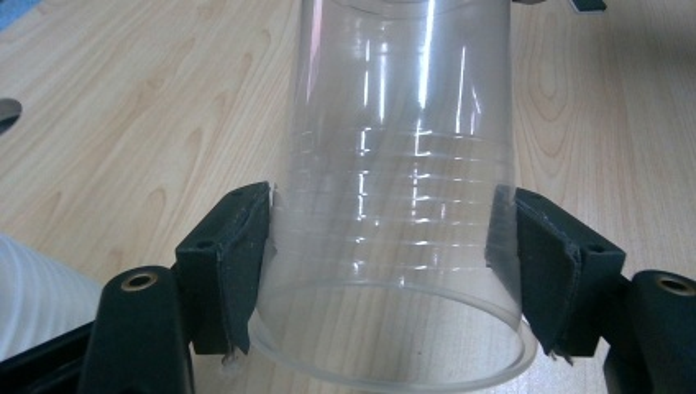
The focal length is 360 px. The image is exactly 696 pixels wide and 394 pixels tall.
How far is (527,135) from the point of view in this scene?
22.0 centimetres

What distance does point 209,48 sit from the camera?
0.957ft

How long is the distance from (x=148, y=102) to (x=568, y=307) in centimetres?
28.5

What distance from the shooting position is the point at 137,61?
11.38 inches

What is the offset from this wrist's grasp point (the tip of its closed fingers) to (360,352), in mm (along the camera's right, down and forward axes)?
(-5, 59, 37)

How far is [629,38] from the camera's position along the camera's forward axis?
0.869 feet

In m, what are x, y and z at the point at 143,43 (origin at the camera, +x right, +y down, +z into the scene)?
(-0.174, -0.132, 0.303)

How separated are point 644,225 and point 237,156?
231mm

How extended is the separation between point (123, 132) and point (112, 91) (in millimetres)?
51

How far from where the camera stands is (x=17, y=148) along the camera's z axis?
244 millimetres

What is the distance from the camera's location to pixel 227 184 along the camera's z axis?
0.702ft

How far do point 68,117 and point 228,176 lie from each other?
5.71 inches

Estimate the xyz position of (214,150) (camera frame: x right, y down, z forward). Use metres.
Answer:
(-0.086, -0.030, 0.230)

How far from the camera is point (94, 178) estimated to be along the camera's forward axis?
224 mm

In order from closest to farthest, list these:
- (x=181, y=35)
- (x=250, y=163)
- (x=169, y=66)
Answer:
1. (x=250, y=163)
2. (x=169, y=66)
3. (x=181, y=35)

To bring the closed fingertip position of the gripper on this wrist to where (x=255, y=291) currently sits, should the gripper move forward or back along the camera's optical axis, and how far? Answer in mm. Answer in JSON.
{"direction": "back", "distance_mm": 24}

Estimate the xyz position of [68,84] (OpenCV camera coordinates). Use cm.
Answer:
(-22.1, -8.9, 27.9)

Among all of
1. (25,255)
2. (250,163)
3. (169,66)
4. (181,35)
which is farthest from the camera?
(181,35)

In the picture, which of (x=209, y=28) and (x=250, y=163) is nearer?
(x=250, y=163)

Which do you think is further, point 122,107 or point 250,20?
point 250,20

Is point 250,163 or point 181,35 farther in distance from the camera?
point 181,35

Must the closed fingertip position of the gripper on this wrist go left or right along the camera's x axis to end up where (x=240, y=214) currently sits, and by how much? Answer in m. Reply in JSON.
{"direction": "left", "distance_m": 0.035}

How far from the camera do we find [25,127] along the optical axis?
10.05 inches

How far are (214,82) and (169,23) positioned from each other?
0.103 m

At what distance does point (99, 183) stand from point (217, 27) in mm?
169

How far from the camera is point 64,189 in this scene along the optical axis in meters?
0.221

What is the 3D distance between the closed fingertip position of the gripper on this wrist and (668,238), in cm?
16.6
